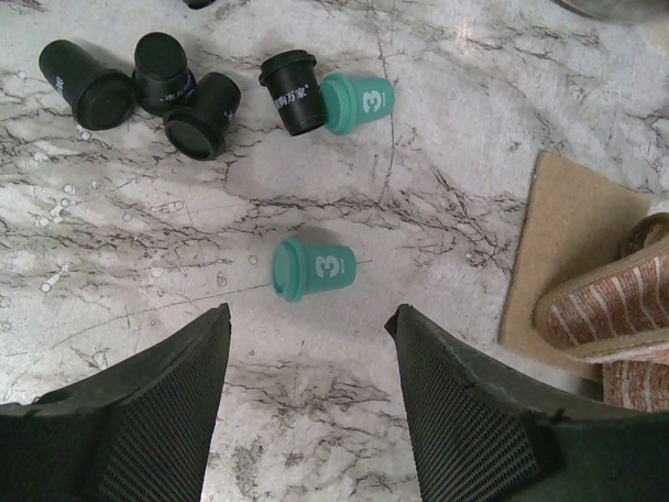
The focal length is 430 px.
Q: To the gripper's fingertips, which is closer: the cork coaster located at (570,236) or the teal capsule located at (314,270)?
A: The teal capsule.
Q: For a robot that picked up the striped mitt located at (614,308), which way would it carry it to reach the teal capsule located at (314,270), left or right in the frame?
A: Left.
Q: Does the gripper overshoot the striped mitt located at (614,308) with its fingertips when it advances 3 centimeters in its pointing direction? Answer yes or no.
A: No.
